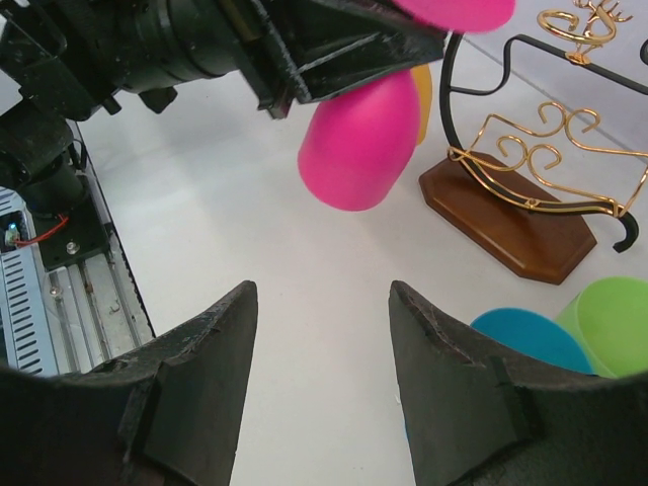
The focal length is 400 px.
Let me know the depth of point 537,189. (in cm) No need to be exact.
53 centimetres
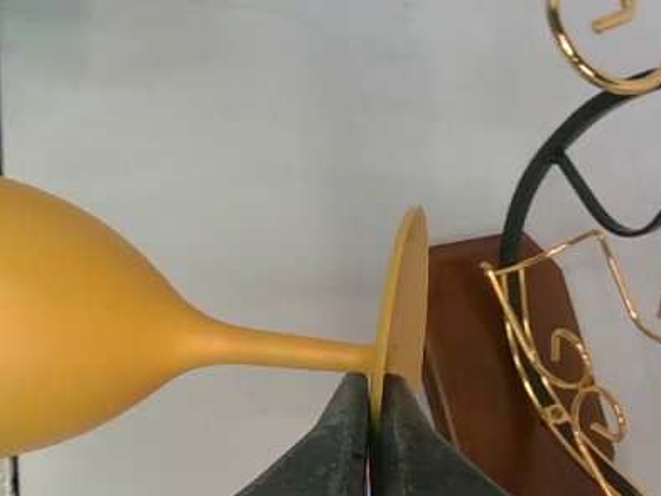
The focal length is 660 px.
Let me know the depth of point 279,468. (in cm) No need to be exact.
9 centimetres
